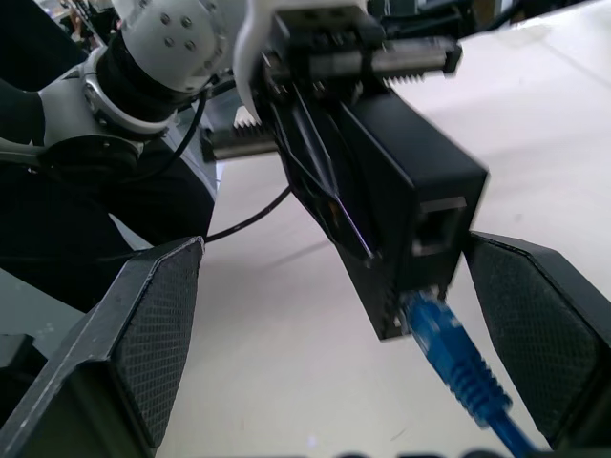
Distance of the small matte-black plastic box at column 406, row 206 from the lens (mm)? Somewhere near 85mm.
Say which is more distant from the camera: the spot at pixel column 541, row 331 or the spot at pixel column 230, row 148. Probably the spot at pixel column 230, row 148.
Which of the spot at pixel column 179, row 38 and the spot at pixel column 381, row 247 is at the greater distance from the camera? The spot at pixel column 179, row 38, I'd say.
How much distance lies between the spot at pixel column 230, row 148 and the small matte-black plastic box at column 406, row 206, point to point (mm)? Estimated: 83mm.
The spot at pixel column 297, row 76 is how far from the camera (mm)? I'd estimate 118mm.
